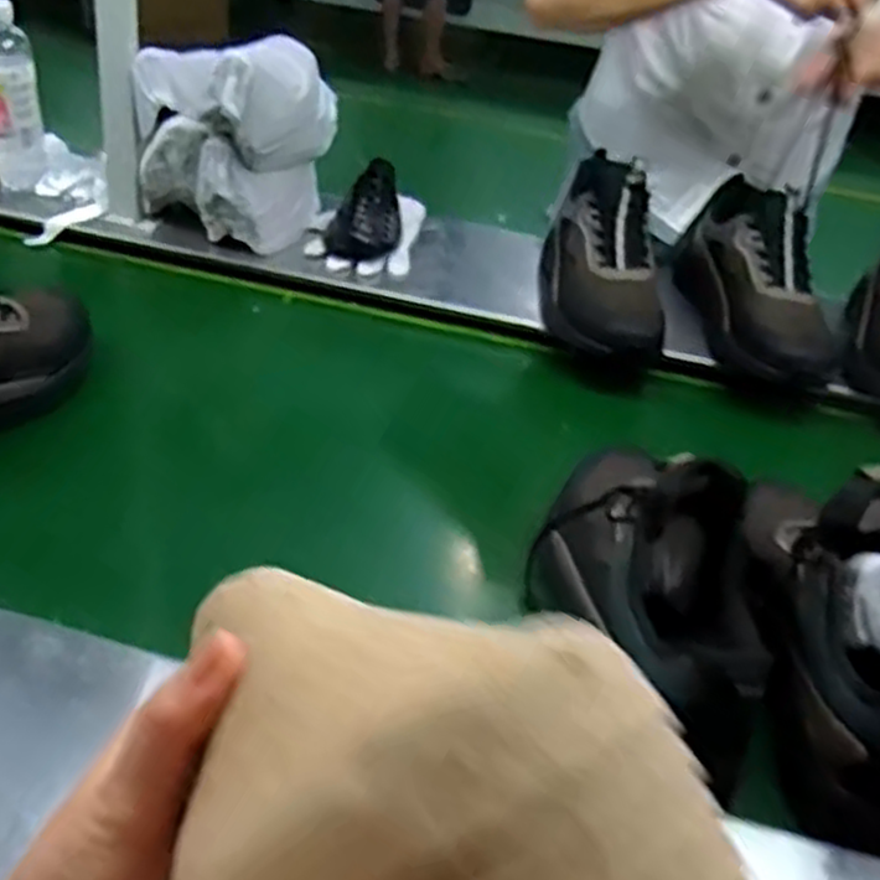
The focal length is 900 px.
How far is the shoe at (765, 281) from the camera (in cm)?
101.2
